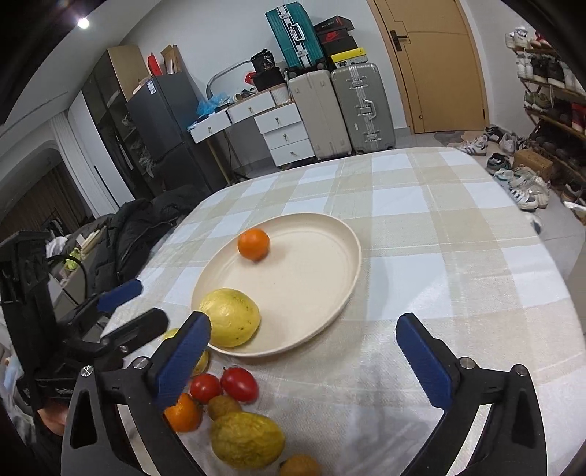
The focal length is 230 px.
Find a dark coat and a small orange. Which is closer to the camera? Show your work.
Dark coat: at (147, 227), depth ~ 71.5 cm
Small orange: at (253, 244), depth ~ 27.0 cm
Comparison: 27.0 < 71.5
Closer to the camera: small orange
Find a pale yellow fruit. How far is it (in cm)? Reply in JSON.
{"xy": [231, 317], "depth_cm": 17.6}
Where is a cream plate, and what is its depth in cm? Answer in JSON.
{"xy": [352, 234], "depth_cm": 23.6}
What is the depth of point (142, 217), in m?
0.72
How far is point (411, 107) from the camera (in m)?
2.02
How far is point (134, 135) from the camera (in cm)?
204.1
